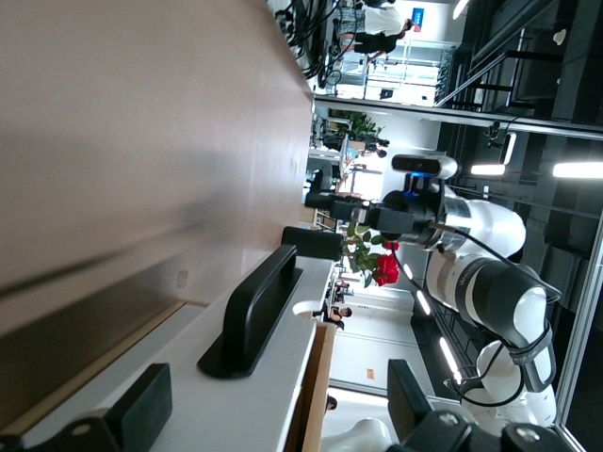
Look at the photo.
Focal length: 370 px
Q1. Tell me how far into the scene the panel @ x=246, y=405 sits, measured from the camera. If it isn't there, say "can't see it".
A1. Estimated at 0.167 m.

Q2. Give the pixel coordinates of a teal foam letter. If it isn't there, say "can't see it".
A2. can't see it

